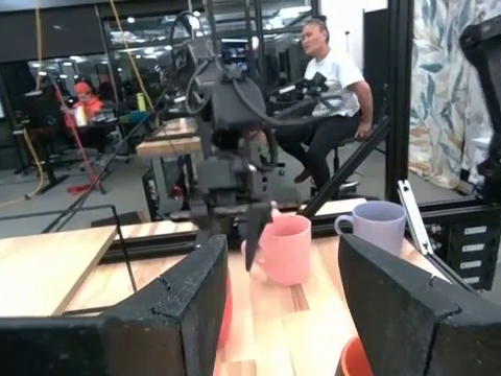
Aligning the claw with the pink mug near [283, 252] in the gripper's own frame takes 4 cm to the right and 22 cm down.
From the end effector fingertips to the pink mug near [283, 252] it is 43 cm.
